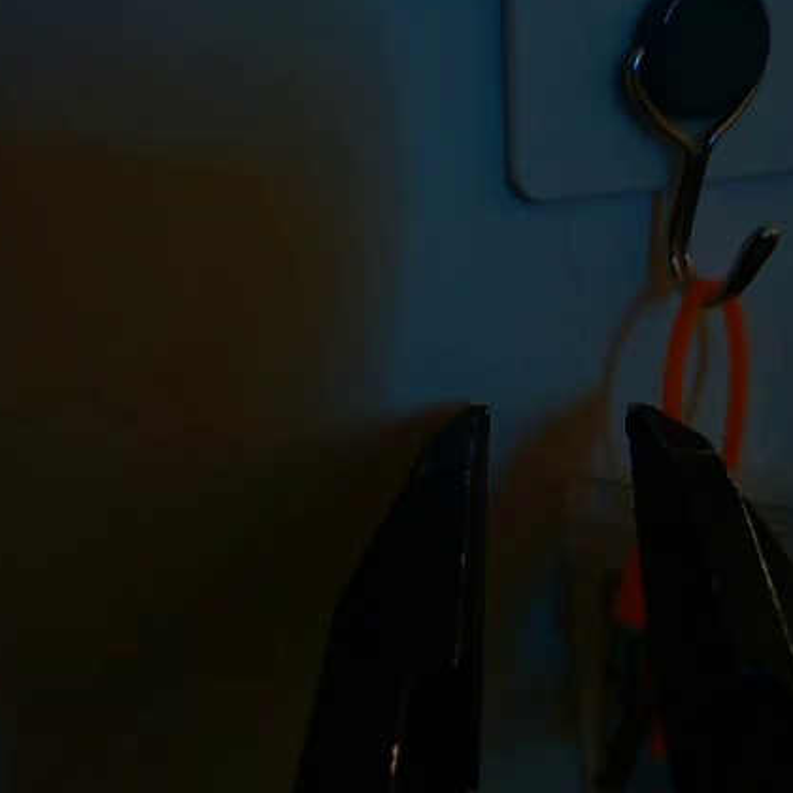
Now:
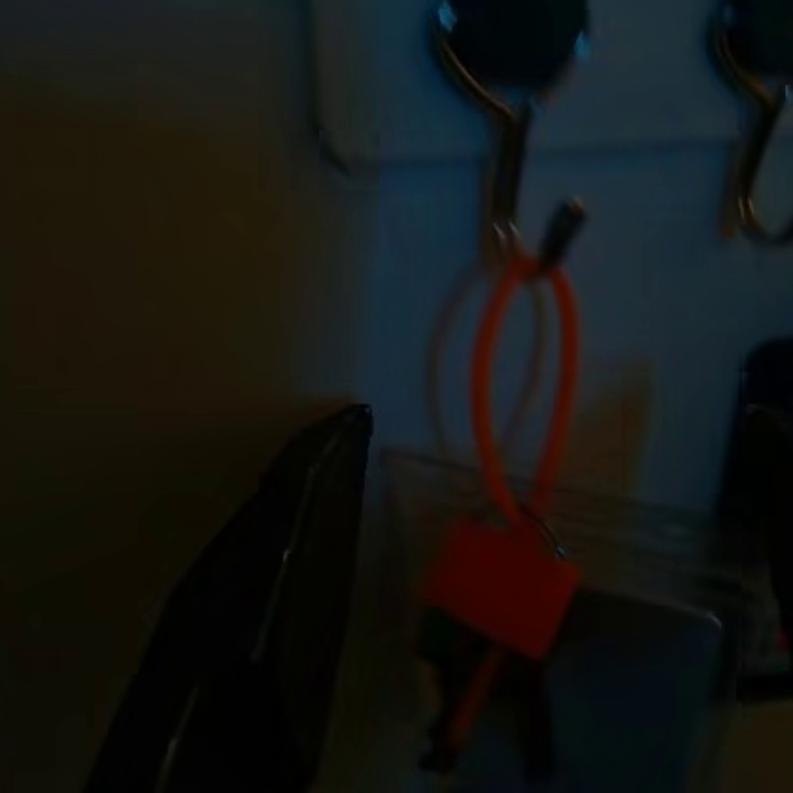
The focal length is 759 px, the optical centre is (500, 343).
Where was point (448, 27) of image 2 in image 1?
[647, 72]
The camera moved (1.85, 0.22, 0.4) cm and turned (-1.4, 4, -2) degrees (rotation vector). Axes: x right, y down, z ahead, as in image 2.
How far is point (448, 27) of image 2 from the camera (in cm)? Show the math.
In image 1: (647, 72)
Lens distortion: small
Without the rotation = (647, 72) rotated by (1.4, -4, 2) degrees = (603, 59)
Disparity in x = 603 - 448 = 155 px
Pixels from centre = 603 - 500 = 103 px
Depth = (focal length × move right - pixels from centre × move ahead) / disparity = (759 × 1.85 - 103 × 0.4) / 155 = (1404.15 - 41.2) / 155 = 1362.95 / 155 = 8.8 cm
